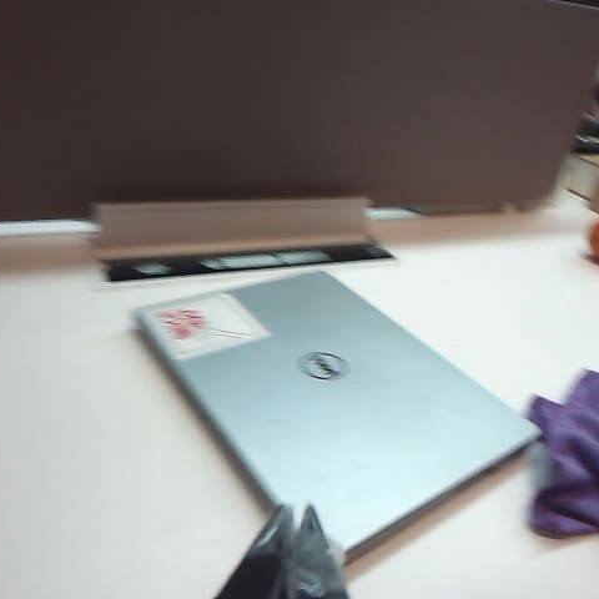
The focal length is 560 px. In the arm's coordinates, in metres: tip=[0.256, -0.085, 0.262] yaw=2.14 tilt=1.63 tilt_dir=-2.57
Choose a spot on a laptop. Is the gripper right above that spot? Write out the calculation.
Laptop: pixel (330, 388)
Where the gripper would land: below the picture
Error right in the picture: about 0.009 m
Error up in the picture: about 0.337 m
Picture right, in the arm's axes = (cos(yaw), sin(yaw)) = (cos(2.14), sin(2.14)) = (-0.539, 0.842)
Picture up, in the arm's axes = (-sin(yaw), cos(yaw)) = (-0.842, -0.539)
Move = error right * picture right + error up * picture up = 0.009 * (-0.539, 0.842) + 0.337 * (-0.842, -0.539) = (-0.289, -0.174) m
Target = tip + move = (0.256, -0.085) + (-0.289, -0.174) = (-0.033, -0.259) m
Distance to move = sqrt((-0.289)^2 + (-0.174)^2) = 0.337 m
Lined up (within 0.02 m)? 0.337 >= 0.02, so no
